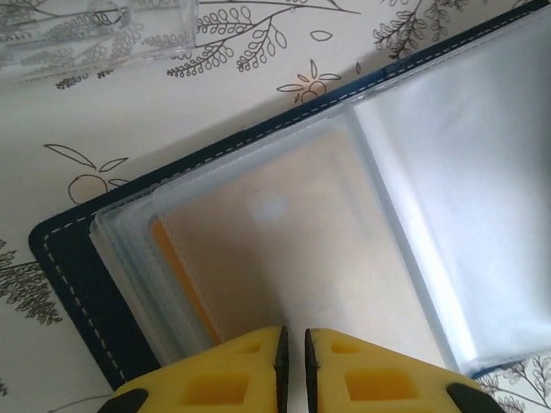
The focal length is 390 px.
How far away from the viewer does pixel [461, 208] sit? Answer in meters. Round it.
0.11

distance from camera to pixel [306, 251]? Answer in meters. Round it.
0.10

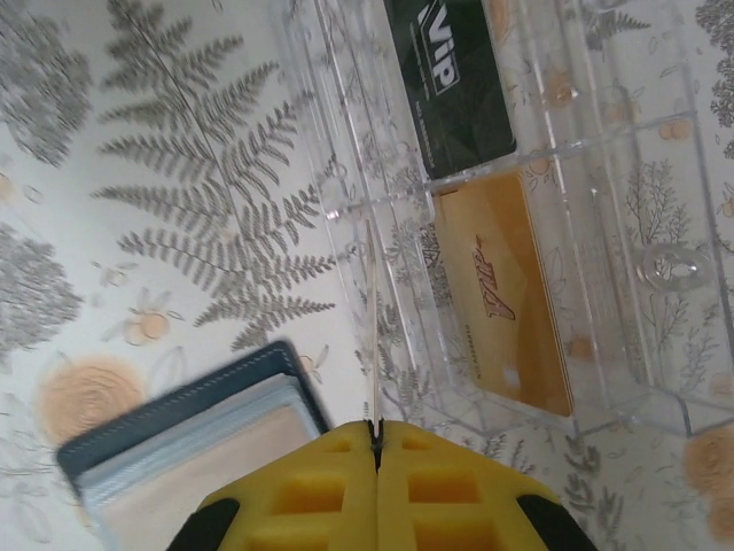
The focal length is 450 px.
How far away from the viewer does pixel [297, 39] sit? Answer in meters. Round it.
0.20

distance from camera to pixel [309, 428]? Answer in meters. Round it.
0.20

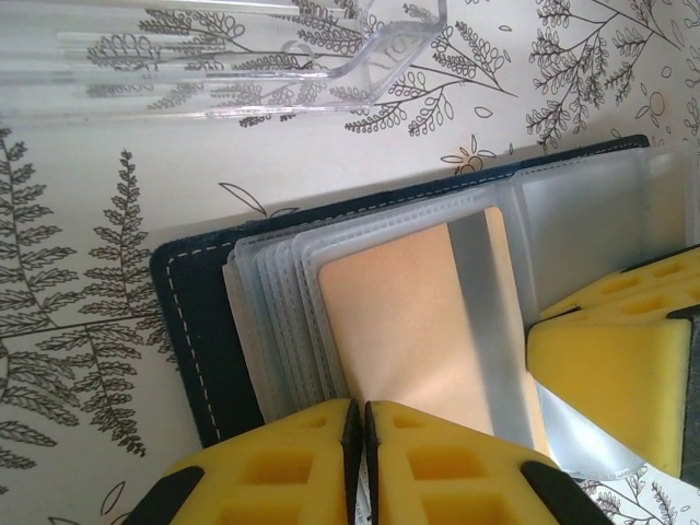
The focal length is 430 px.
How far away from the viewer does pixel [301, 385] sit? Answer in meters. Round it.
0.09

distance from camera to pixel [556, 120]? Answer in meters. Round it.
0.14

